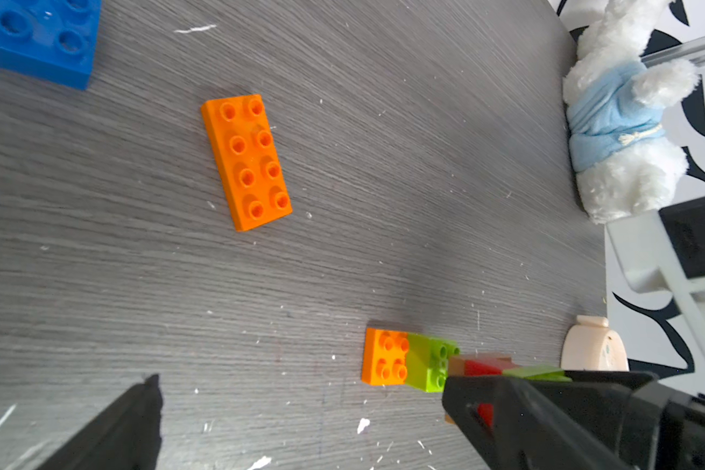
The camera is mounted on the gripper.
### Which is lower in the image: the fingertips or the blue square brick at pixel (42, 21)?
the fingertips

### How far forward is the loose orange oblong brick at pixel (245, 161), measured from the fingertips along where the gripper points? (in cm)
11.4

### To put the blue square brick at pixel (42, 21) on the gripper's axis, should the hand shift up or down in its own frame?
up

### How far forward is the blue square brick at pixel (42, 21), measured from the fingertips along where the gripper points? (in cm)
8.1

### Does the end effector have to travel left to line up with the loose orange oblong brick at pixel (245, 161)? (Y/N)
Y

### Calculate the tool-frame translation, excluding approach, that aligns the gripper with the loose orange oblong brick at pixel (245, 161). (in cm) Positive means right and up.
[-3.9, 2.1]

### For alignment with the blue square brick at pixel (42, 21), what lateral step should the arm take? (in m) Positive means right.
-0.101

